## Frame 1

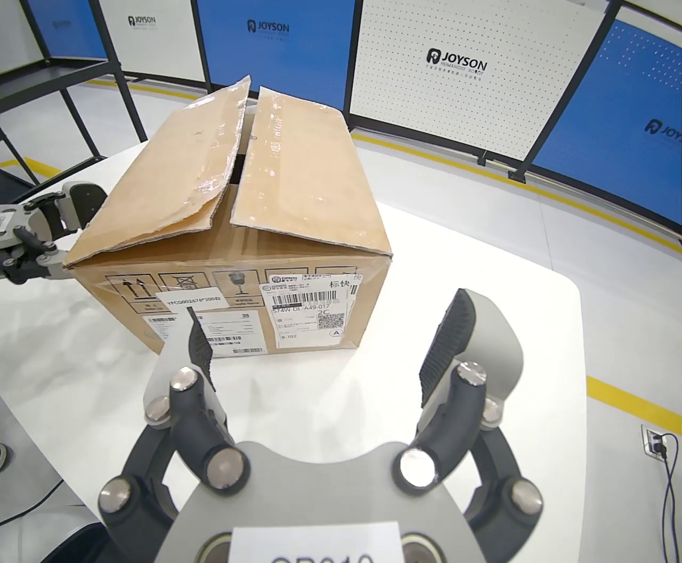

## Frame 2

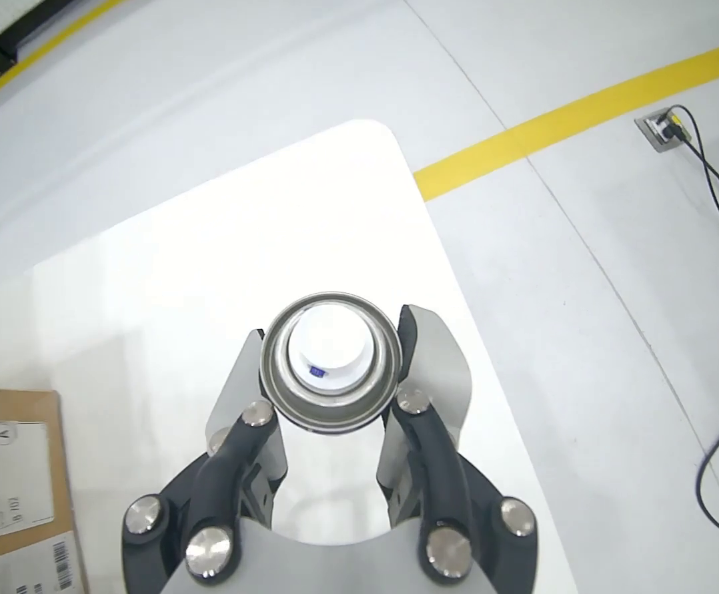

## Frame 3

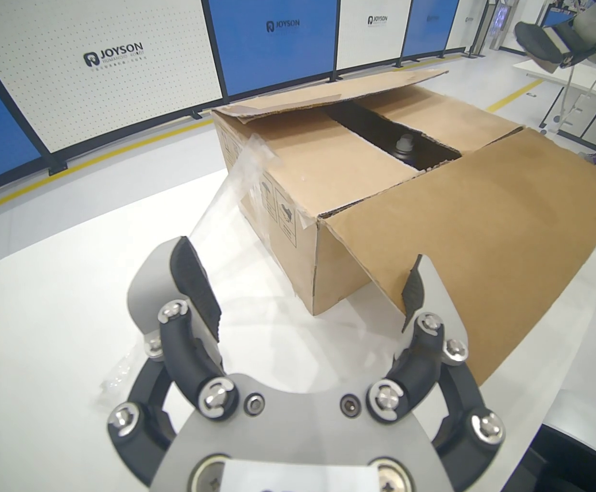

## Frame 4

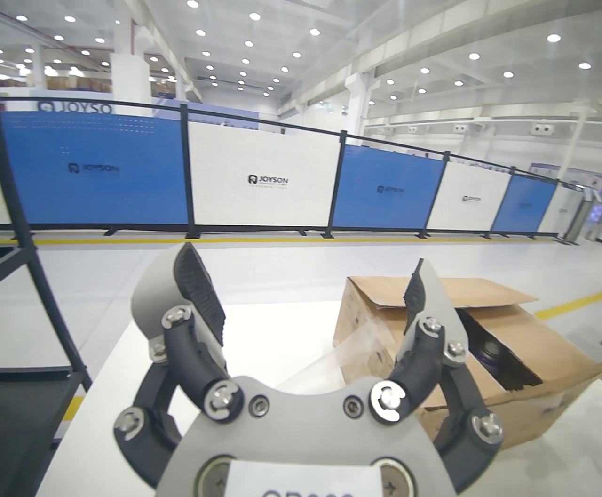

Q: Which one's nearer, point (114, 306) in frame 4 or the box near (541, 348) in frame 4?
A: box near (541, 348) in frame 4
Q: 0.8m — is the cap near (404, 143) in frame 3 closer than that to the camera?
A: yes
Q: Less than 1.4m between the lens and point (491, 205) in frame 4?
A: no
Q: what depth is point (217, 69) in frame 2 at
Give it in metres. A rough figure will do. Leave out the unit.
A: 1.2
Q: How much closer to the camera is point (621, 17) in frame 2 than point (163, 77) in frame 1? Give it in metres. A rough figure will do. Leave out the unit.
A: 1.5
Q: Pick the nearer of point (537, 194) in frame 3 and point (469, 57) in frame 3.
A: point (537, 194) in frame 3
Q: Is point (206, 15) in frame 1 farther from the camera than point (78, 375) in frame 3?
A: yes
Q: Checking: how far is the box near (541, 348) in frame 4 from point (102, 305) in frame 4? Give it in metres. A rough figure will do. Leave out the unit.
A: 1.8
